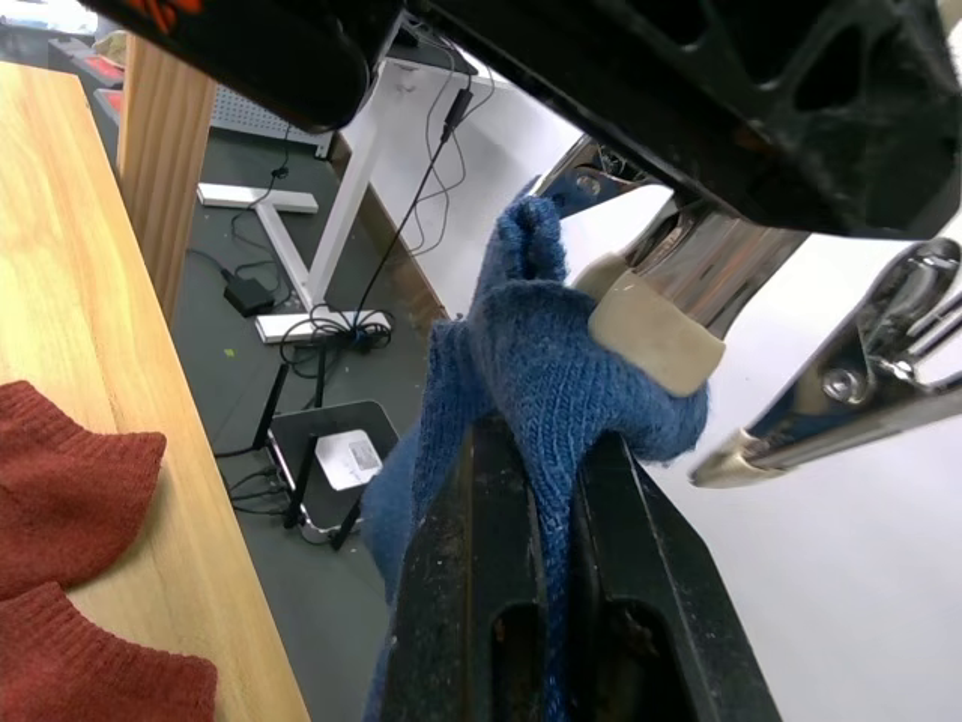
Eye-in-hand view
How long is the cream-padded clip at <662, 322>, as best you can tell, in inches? ~0.8 in
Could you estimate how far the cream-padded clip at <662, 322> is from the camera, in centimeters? ~8.5 cm
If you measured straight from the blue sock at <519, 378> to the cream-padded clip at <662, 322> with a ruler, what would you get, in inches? ~0.9 in
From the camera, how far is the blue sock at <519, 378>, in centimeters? ~8.0 cm
